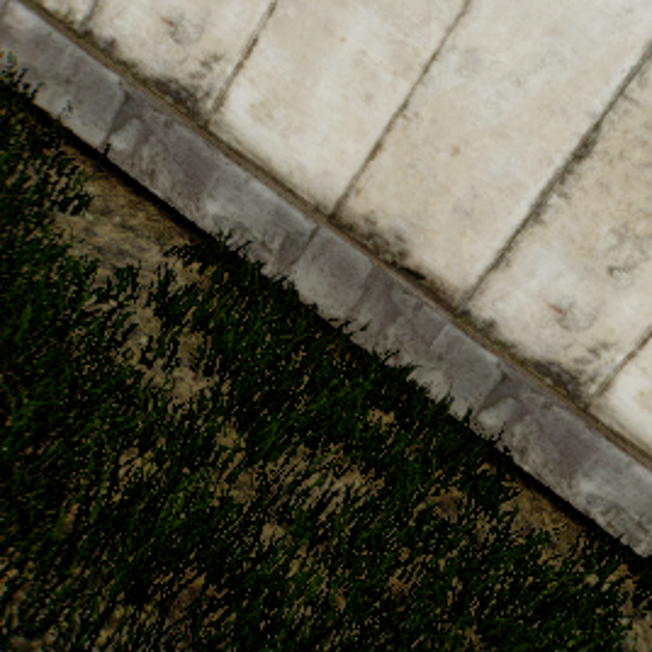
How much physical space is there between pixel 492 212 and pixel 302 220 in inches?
58.9

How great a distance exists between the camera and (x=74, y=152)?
6770mm

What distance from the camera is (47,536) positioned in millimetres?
3441

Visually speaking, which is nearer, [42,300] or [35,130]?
[42,300]

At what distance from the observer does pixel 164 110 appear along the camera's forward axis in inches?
248

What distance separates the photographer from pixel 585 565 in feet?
18.2

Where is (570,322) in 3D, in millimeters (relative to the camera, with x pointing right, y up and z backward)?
(1849, 37, -5647)

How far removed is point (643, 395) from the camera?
5610mm

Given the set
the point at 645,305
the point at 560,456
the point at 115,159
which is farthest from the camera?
the point at 115,159

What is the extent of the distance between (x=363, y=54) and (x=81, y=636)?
409 centimetres

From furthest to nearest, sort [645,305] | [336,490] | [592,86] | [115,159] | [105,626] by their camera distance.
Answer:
[115,159] > [645,305] > [592,86] > [336,490] > [105,626]

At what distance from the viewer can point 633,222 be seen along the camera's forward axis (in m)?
5.25

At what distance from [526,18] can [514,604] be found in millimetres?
3818

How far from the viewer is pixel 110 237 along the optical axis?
6040mm

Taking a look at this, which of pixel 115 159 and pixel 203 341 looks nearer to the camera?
pixel 203 341

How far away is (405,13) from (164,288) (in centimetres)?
255

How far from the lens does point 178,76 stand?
620 cm

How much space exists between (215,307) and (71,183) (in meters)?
1.75

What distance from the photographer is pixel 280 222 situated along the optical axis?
245 inches

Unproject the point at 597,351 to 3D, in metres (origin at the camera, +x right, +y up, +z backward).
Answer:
(2.05, -0.18, -5.64)

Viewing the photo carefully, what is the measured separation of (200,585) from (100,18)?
4440mm

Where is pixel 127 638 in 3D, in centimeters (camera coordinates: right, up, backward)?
(-75, -122, -343)
